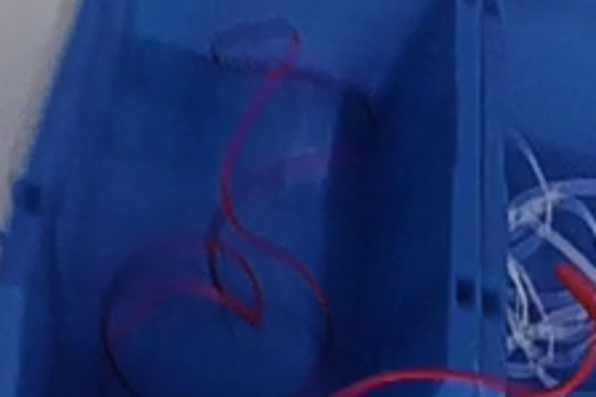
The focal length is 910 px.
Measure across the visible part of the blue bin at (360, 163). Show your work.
Real size: about 15.1 cm
Opposite edges: (32, 145), (480, 250)
Apparent size = sqrt((480 - 32)^2 + (250 - 145)^2) = 460 px
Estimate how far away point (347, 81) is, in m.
0.457
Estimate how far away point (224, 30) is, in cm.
43.1
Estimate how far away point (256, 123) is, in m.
0.435
